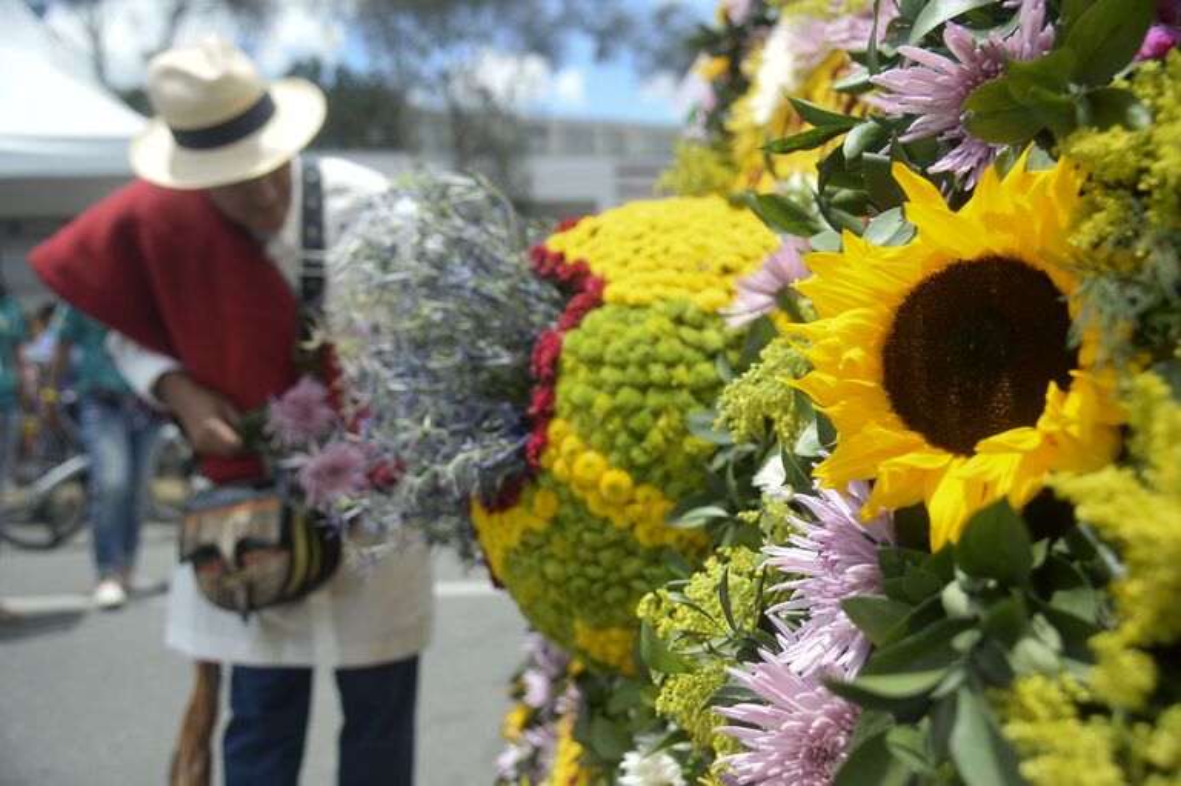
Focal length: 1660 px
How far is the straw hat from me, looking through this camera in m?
2.33 m.
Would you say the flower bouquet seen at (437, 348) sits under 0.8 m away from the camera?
No.
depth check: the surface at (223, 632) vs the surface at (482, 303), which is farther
The surface at (223, 632).
